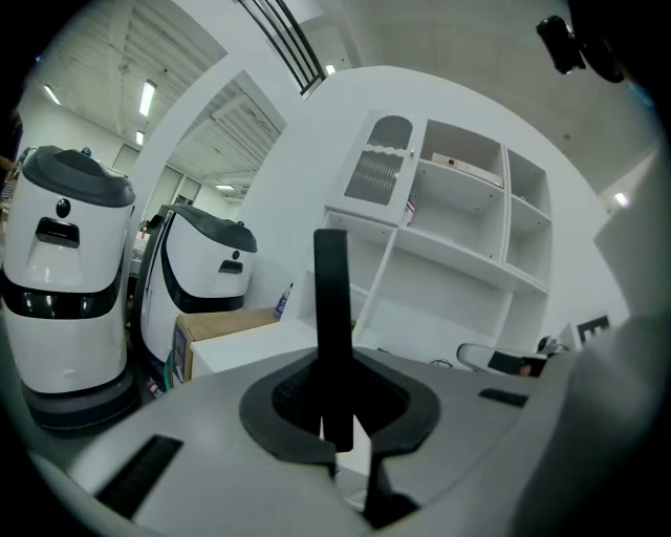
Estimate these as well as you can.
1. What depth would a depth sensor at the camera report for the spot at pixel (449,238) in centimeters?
Depth: 67.5 cm.
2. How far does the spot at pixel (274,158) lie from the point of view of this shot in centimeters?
I'd estimate 126.8 cm.
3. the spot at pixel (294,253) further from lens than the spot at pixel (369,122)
yes
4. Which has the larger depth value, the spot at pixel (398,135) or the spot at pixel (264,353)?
The spot at pixel (398,135) is more distant.
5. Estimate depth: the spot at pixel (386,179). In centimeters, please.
Looks like 55.1 cm.
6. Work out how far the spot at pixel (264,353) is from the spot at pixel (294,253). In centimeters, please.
Best guess: 73.2 cm.
